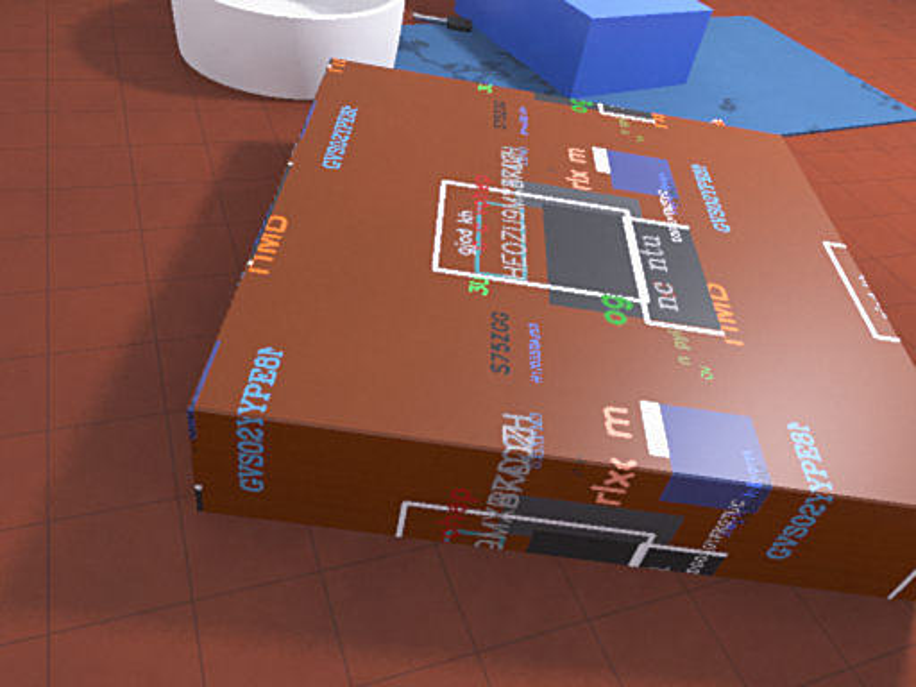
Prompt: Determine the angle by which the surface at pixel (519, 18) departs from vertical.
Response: 0 degrees

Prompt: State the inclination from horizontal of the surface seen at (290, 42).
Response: 88 degrees

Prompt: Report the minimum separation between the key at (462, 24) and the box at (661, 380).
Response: 196mm

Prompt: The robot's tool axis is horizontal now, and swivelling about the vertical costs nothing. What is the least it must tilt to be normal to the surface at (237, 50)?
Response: 3 degrees

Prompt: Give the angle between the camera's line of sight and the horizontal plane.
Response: 41 degrees

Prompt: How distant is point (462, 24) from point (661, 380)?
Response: 421mm

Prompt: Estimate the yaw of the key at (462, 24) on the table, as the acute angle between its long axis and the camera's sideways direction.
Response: 1 degree

